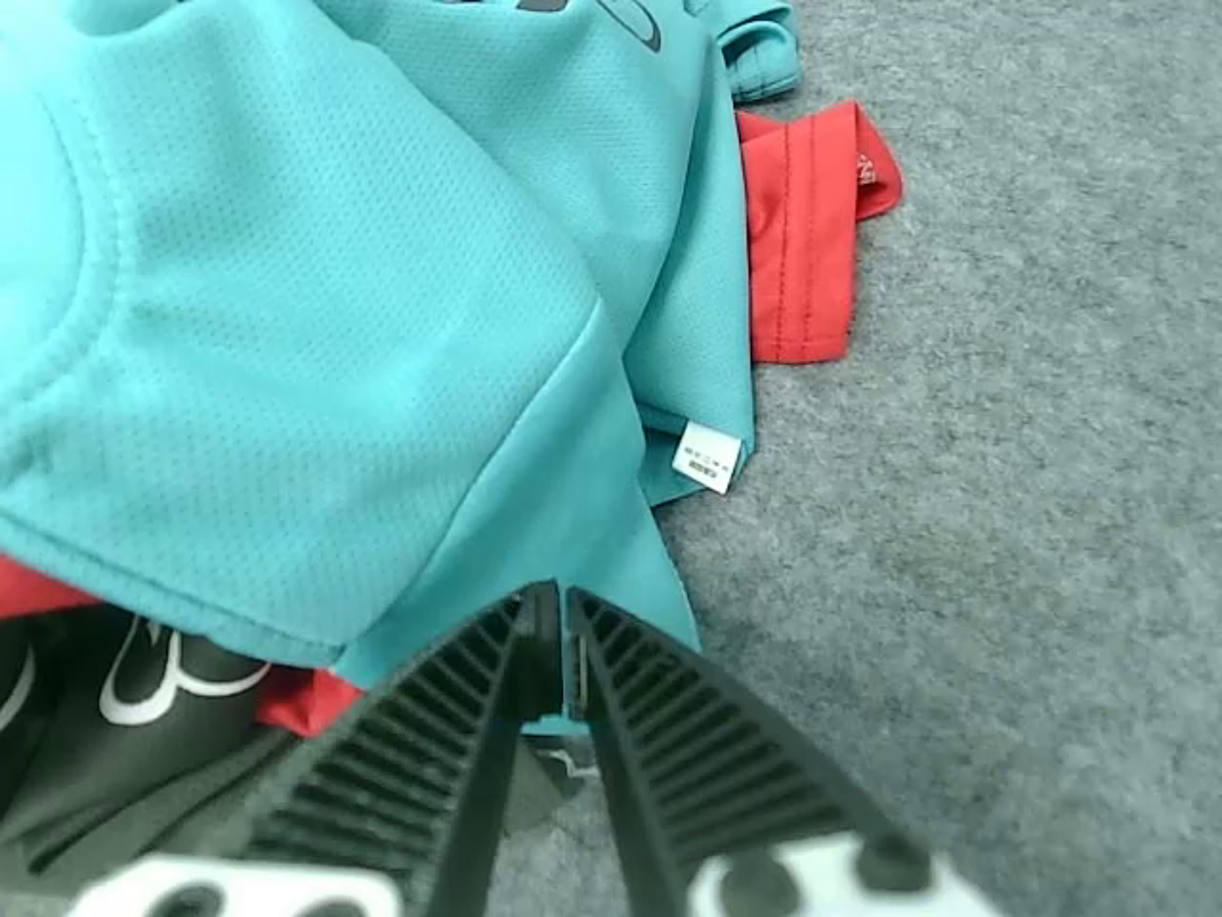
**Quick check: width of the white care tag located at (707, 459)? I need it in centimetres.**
1.4 cm

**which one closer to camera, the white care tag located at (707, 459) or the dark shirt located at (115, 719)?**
The dark shirt

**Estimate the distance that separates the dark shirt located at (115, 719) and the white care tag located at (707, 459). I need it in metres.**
0.122 m

